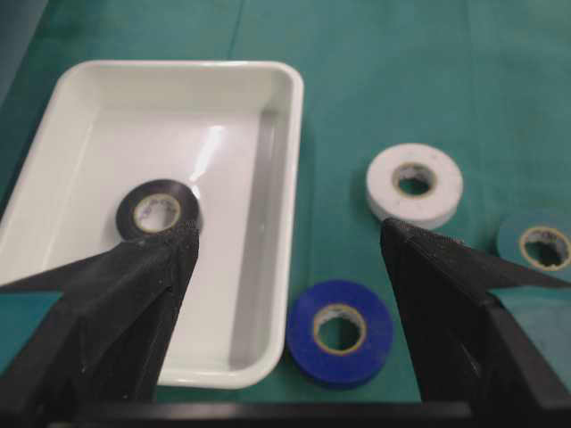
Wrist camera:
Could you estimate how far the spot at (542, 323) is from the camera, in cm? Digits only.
8.0
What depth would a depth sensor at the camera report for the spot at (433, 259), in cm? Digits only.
11.2
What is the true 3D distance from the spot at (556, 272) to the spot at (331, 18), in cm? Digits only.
34.7
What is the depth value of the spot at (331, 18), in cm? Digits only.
60.4
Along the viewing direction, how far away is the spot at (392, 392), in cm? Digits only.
39.2
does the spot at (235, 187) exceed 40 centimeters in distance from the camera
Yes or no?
Yes.
